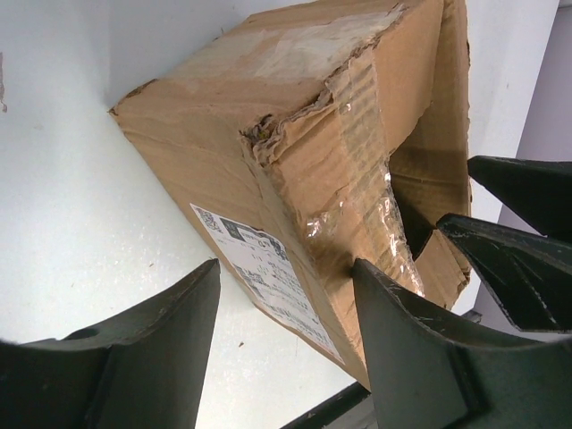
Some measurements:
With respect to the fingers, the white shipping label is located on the left.
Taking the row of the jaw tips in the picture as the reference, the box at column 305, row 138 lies above it.
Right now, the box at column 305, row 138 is 0.06 m from the gripper tips.
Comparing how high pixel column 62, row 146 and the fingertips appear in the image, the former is higher.
